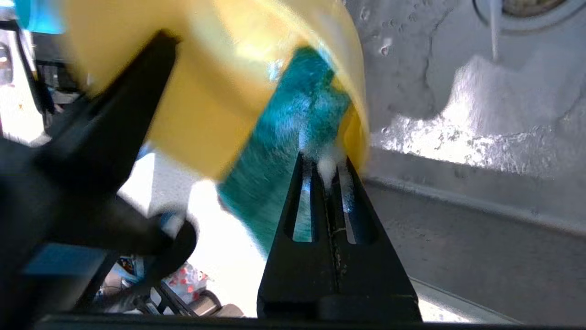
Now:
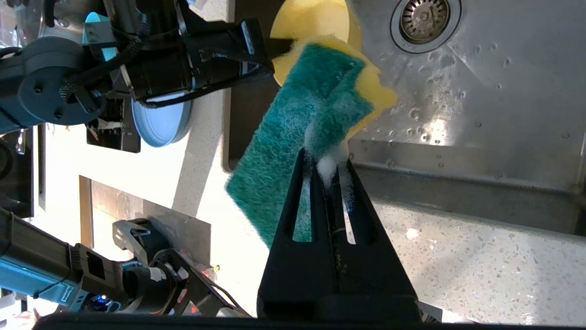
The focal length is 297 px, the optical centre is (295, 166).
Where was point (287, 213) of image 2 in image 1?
on the gripper
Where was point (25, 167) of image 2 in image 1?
out of view
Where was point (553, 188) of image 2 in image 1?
out of view
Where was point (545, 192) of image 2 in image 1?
out of view
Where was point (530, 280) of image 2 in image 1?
out of view
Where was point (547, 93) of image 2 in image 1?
out of view
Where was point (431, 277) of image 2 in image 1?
out of view
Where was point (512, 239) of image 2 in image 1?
out of view
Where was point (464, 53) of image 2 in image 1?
out of view
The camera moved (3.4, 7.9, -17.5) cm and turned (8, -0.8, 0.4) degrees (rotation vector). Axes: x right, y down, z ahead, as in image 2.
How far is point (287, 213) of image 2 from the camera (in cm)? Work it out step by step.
In image 1: it moves with the camera, so can't triangulate
Estimated depth: about 9.3 cm
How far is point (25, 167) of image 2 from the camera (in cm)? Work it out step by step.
In image 1: out of view, so can't triangulate
Estimated depth: about 113.4 cm
